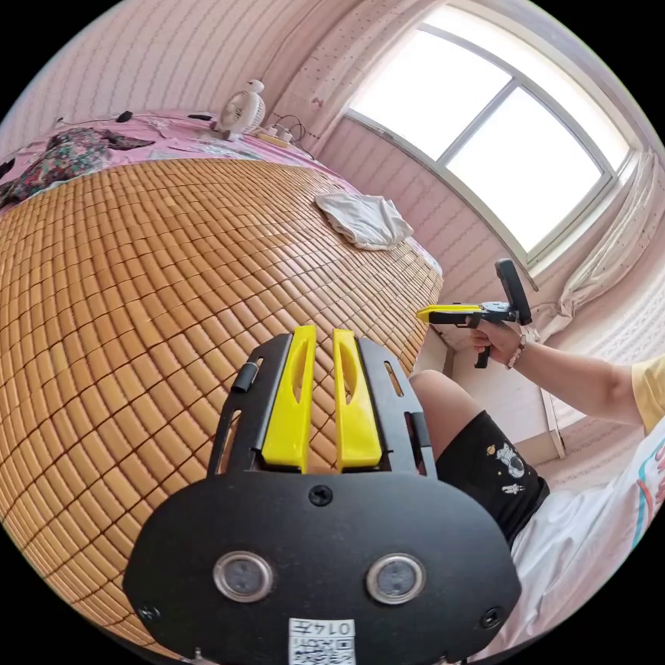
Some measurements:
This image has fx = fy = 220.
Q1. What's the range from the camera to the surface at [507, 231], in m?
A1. 1.338 m

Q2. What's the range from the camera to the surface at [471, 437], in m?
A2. 0.335 m

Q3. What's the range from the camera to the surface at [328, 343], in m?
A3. 0.369 m

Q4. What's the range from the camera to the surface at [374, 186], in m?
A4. 1.584 m

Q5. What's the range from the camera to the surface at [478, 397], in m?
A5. 1.269 m

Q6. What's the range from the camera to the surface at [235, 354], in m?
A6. 0.273 m

